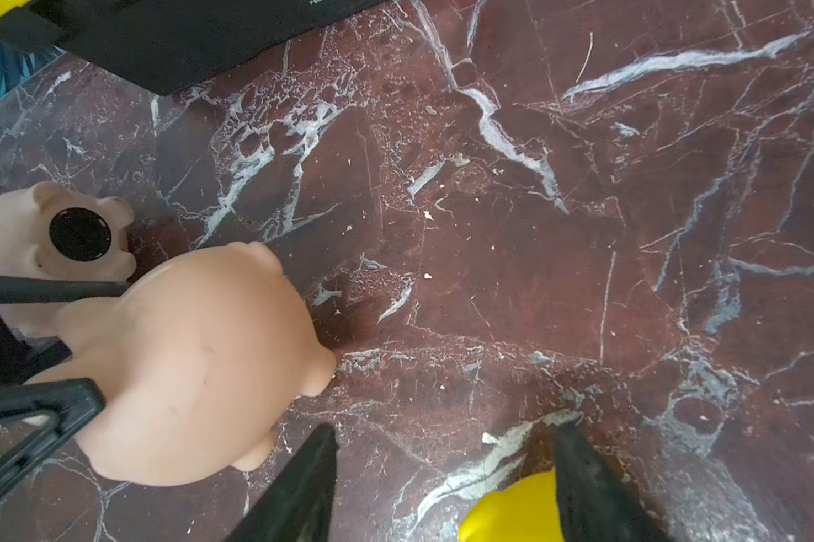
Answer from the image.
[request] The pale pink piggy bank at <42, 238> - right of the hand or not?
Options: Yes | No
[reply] No
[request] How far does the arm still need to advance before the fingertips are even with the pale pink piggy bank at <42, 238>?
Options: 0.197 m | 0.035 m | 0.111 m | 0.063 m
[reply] 0.197 m
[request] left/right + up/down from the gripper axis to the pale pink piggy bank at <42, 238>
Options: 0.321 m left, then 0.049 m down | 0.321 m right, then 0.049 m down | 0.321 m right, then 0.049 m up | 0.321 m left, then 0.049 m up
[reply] 0.321 m left, then 0.049 m down
